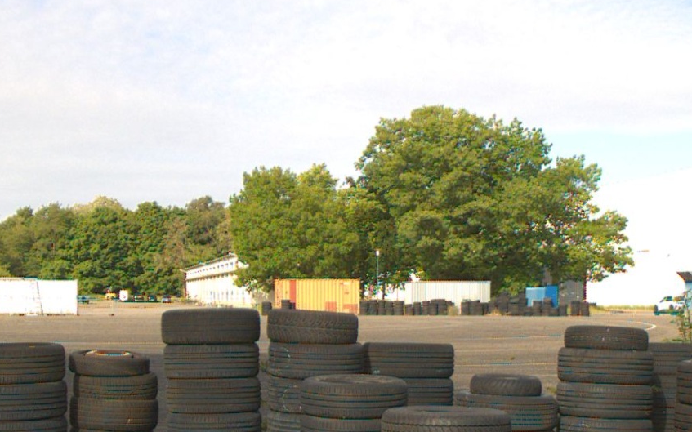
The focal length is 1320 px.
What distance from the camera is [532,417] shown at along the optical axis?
8.00 meters

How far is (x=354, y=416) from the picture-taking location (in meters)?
7.27

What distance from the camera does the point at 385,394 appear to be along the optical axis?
7305 mm

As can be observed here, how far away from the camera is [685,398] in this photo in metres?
8.61

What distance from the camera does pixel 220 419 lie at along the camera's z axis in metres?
8.63

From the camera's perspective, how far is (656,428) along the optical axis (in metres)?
8.83

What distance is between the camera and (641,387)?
347 inches

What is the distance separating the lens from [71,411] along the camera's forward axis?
858 centimetres

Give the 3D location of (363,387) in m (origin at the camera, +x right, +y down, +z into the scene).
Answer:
(0.10, 0.91, 7.27)

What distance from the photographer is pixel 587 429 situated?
28.8 feet
